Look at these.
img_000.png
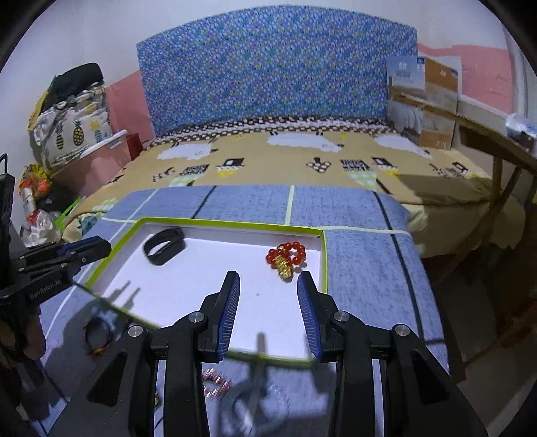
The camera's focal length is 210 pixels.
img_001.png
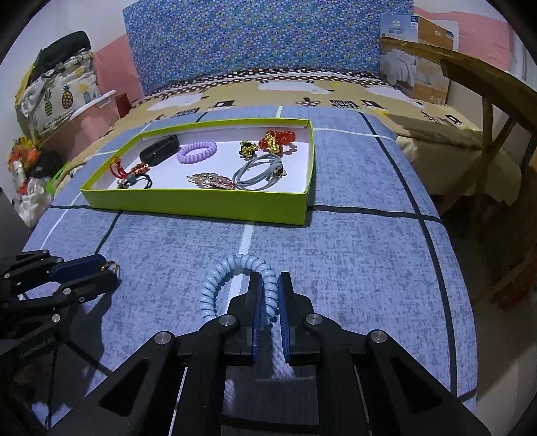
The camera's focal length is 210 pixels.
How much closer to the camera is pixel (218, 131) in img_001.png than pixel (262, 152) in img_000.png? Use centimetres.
49.1 cm
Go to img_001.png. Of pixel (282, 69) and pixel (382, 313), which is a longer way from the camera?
pixel (282, 69)
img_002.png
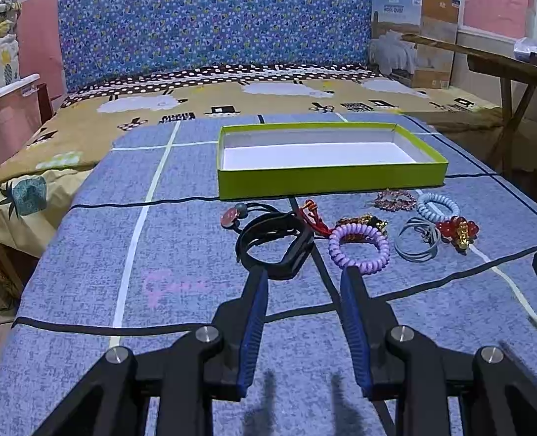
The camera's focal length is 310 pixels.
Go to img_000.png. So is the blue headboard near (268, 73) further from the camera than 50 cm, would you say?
yes
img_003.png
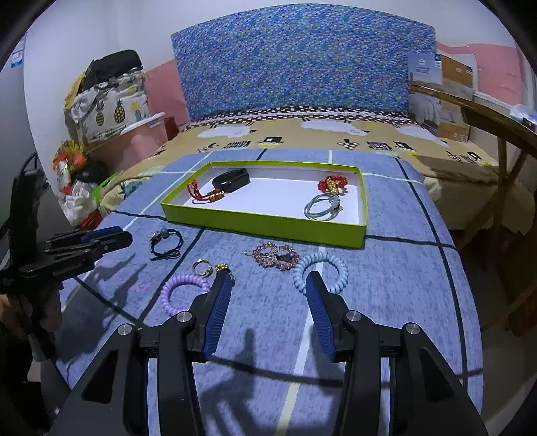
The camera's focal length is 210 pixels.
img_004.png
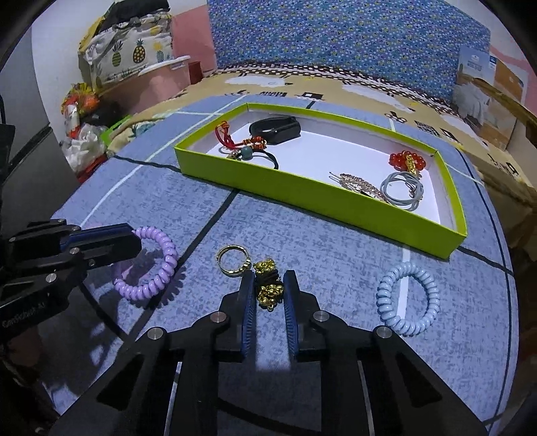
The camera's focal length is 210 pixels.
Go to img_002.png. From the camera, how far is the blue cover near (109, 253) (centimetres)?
24.8 cm
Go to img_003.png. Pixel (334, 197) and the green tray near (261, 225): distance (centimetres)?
11.2 cm
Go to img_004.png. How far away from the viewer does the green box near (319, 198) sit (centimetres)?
15.0 cm
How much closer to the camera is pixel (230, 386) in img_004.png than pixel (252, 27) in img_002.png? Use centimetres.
122.9 cm
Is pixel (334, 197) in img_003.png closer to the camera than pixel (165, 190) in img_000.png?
yes
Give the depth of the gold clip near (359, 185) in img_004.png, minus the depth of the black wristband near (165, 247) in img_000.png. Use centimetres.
-7.4 cm
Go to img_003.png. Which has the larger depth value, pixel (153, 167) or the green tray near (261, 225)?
pixel (153, 167)
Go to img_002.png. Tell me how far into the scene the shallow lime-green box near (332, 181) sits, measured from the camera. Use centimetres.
32.3 cm
